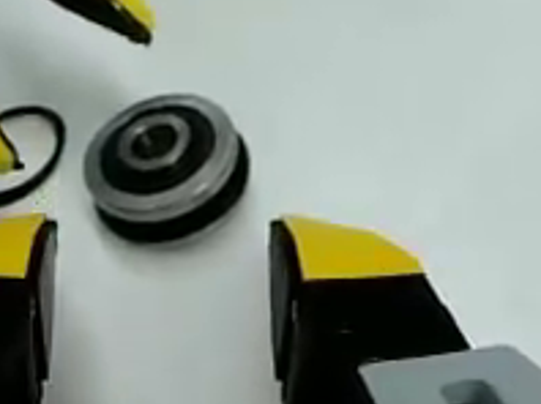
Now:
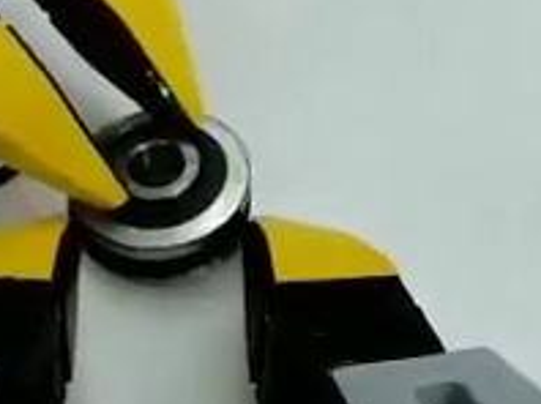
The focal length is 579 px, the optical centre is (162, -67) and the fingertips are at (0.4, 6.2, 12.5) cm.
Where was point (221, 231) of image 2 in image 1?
[219, 194]
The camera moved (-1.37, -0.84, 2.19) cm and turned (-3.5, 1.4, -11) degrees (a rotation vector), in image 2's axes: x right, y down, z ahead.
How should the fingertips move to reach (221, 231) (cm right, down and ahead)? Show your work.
Same point in image 1: (219, 194)
Lens distortion: too large to triangulate
Estimated depth: about 11.1 cm
Right of the camera: about 1.3 cm
Down from the camera: about 6.3 cm
Offset = (right, down, depth) - fingertips = (1.3, 6.3, 11.1) - (0.4, 6.2, 12.5) = (0.9, 0.1, -1.4) cm
Between the fingers? yes
